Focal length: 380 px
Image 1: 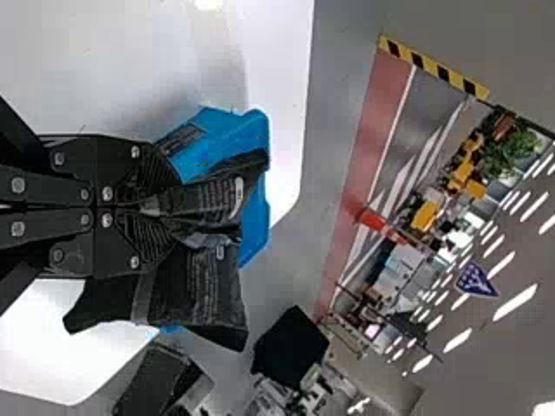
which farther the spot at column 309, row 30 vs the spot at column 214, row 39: spot at column 309, row 30
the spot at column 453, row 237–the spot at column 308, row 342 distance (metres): 6.03
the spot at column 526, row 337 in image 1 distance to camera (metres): 4.31
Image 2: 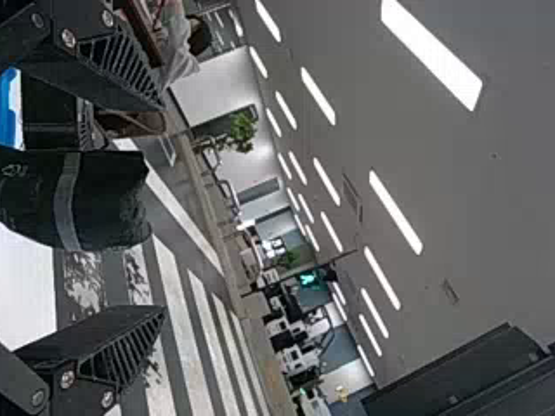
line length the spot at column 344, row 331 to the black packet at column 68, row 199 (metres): 10.42
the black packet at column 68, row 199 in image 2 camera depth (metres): 0.29
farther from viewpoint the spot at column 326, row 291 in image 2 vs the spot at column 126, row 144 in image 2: spot at column 326, row 291 in image 2
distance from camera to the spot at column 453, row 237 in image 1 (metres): 9.09
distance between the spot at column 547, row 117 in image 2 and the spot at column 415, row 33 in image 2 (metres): 1.21
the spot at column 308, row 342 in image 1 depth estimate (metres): 4.68
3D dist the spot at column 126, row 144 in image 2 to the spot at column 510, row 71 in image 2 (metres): 3.81
